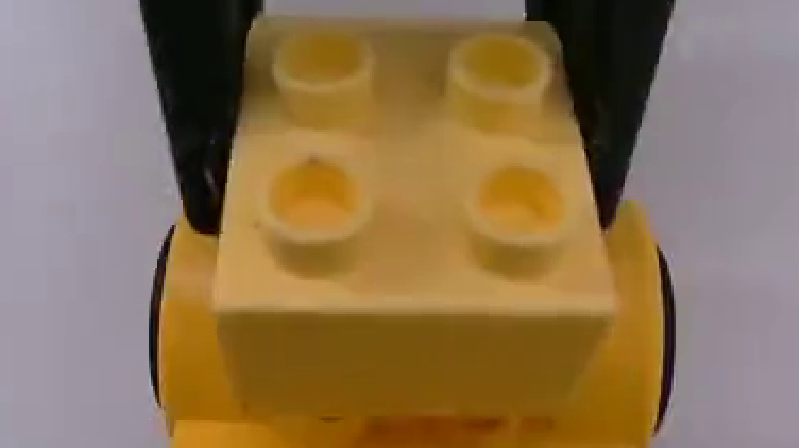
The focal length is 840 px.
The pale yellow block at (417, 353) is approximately 3.2 centimeters in width.
